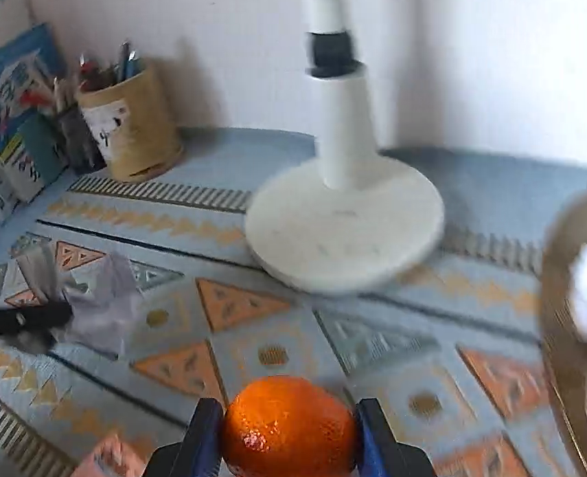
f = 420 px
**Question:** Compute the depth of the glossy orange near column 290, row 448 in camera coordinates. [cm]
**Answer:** Around 9.4 cm.

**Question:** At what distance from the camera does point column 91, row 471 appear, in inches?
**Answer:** Close to 7.2 in.

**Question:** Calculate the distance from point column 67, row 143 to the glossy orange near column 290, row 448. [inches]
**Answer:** They're about 20.3 in apart.

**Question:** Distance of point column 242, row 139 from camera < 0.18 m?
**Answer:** No.

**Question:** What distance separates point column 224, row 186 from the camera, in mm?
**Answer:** Roughly 378 mm.

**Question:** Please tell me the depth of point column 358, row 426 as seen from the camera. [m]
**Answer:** Looks like 0.103 m.

